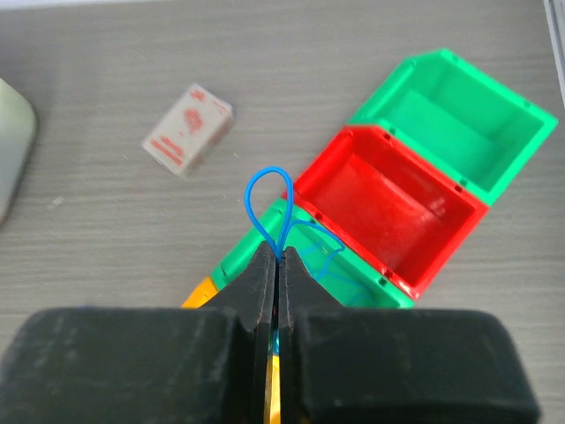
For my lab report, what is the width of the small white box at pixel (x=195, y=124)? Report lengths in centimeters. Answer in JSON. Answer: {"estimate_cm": 7.4}
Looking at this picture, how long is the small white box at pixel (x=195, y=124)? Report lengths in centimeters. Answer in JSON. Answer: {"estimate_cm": 11.1}
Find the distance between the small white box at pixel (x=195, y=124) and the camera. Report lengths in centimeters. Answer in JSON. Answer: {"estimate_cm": 44.5}
